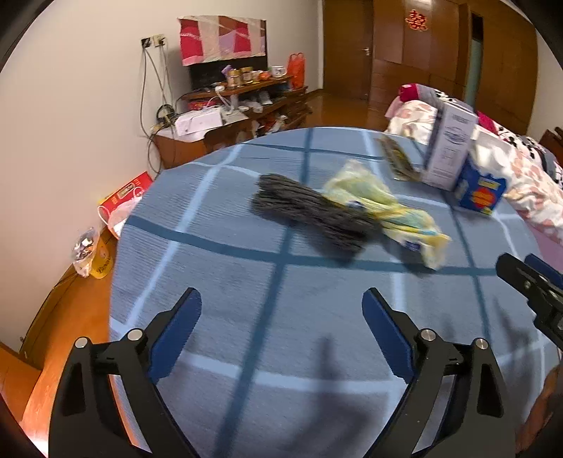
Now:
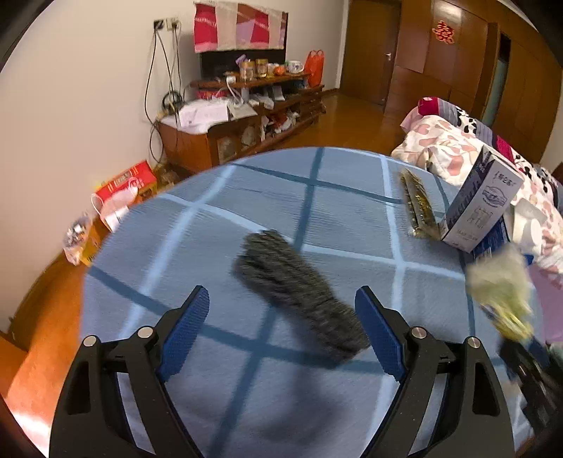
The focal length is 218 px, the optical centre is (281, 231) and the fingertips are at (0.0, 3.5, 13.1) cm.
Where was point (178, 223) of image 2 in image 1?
[206, 176]
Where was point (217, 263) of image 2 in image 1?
[239, 203]
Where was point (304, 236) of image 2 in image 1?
[307, 184]
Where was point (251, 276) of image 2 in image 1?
[268, 204]
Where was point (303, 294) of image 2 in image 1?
[315, 208]
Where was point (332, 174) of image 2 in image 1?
[322, 144]
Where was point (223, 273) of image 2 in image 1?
[245, 209]
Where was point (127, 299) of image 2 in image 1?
[164, 238]
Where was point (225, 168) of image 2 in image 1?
[235, 146]
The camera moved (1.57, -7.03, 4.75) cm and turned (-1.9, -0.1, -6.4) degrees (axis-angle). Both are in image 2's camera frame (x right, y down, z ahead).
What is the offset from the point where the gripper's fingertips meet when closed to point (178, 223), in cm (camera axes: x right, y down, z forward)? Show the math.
Same point in image 1: (206, 176)
Lens distortion: small
With the camera's turn undone = (206, 176) rotated by (1.9, 0.1, 6.4) degrees = (213, 160)
Disparity in y = 160 - 223 = -63 px
Pixels from centre = 160 - 231 = -71 px
Depth = (focal length * move down - pixels from centre * move ahead) / disparity = (218 * (-7.03) - (-71) * 4.75) / (-63) = (-1532.54 - (-337.25)) / (-63) = -1195.29 / (-63) = 19.0 cm
Right of the camera: about -9.8 cm
Down from the camera: about -0.7 cm
Offset = (right, down, depth) - fingertips = (-9.8, -0.7, 19.0) - (0.0, 3.5, 13.1) = (-9.8, -4.2, 5.9) cm
Is that point where the fingertips would close? no
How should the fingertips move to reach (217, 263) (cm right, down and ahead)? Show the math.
Same point in image 1: (239, 203)
Lens distortion: small
With the camera's turn undone = (239, 203) rotated by (1.9, 0.1, 6.4) degrees = (243, 191)
Disparity in y = 191 - 263 = -72 px
Pixels from centre = 191 - 231 = -40 px
Depth = (focal length * move down - pixels from centre * move ahead) / disparity = (218 * (-7.03) - (-40) * 4.75) / (-72) = (-1532.54 - (-190)) / (-72) = -1342.54 / (-72) = 18.6 cm
Right of the camera: about -5.7 cm
Down from the camera: about 2.8 cm
Offset = (right, down, depth) - fingertips = (-5.7, 2.8, 18.6) - (0.0, 3.5, 13.1) = (-5.7, -0.7, 5.5) cm
Is that point where the fingertips would close? no
